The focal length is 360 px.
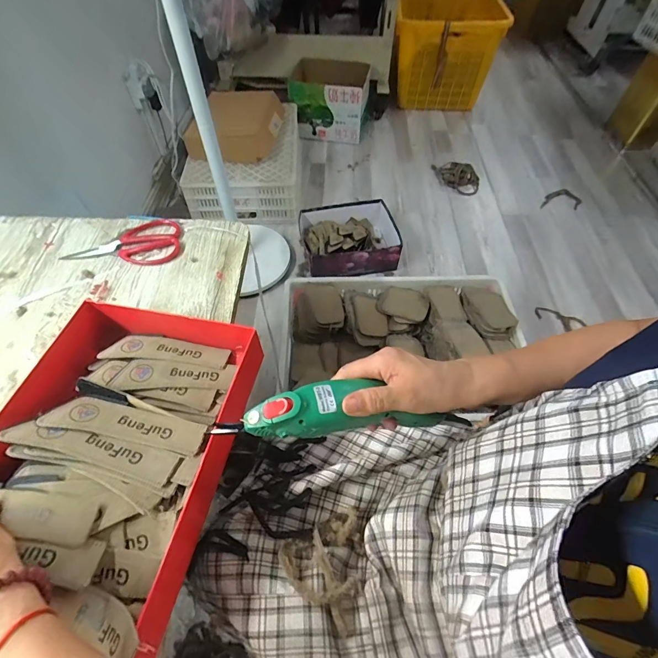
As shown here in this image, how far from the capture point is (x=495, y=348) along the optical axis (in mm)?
917

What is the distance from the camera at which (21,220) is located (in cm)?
66.4

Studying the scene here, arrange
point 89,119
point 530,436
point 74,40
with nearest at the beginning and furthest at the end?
point 530,436, point 74,40, point 89,119

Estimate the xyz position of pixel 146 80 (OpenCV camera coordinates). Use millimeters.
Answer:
(-683, -930, 1348)

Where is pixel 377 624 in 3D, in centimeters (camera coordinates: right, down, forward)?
(4.5, 27.6, 33.8)

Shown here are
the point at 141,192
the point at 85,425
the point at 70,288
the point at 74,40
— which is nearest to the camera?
the point at 85,425

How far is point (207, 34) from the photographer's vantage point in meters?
1.655

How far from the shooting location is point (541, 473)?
234 mm

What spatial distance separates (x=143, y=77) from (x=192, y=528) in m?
1.588

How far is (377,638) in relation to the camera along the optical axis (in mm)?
331

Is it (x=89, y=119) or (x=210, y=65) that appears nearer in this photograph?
(x=89, y=119)

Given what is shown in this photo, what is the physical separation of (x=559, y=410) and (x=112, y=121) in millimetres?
1797

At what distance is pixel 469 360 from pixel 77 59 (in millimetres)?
1707

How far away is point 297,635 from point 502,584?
221 millimetres

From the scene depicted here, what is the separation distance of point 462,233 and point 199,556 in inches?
53.39

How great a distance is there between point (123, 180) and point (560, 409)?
1.834 m

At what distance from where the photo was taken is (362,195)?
63.67 inches

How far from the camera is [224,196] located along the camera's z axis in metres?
1.127

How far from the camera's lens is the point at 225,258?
601mm

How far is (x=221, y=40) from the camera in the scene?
1.677m

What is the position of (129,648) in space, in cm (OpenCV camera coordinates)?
(-14.4, 23.0, 26.0)

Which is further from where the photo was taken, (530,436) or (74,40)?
(74,40)

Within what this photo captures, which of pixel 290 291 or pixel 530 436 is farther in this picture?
pixel 290 291
